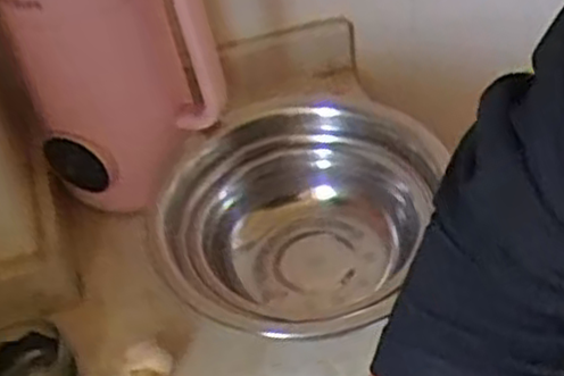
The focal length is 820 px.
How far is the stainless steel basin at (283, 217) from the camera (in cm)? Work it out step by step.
Edges: (152, 217), (430, 217)
Real span ≈ 24.4 cm
Span in pixels = 430 - 152 = 278 px
Depth = focal length · real span / span in pixels = 820 · 24.4 / 278 = 72.0 cm
